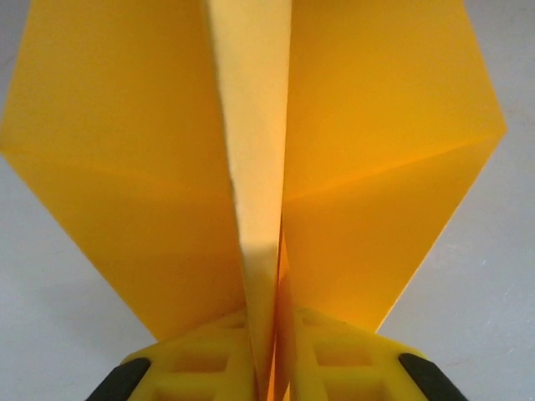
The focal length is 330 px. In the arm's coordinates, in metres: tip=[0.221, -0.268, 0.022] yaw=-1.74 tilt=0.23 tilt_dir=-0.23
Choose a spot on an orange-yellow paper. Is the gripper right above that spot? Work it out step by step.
Orange-yellow paper: at (376, 167)
Where the gripper would land: (273, 322)
Gap right in the image ≈ 0.027 m
Gap up in the image ≈ 0.044 m
Image right, in the arm's axes = (cos(yaw), sin(yaw)) = (cos(-1.74), sin(-1.74)) = (-0.168, -0.986)
Image up, in the arm's axes = (-sin(yaw), cos(yaw)) = (0.986, -0.168)
Move = gap right * image right + gap up * image up = 0.027 * (-0.168, -0.986) + 0.044 * (0.986, -0.168) = (0.039, -0.034) m
Goal = tip + move = (0.221, -0.268) + (0.039, -0.034) = (0.260, -0.302) m
Distance to move = sqrt(0.039^2 + (-0.034)^2) = 0.052 m
Lined up (within 0.02 m)? 0.052 >= 0.02, so no
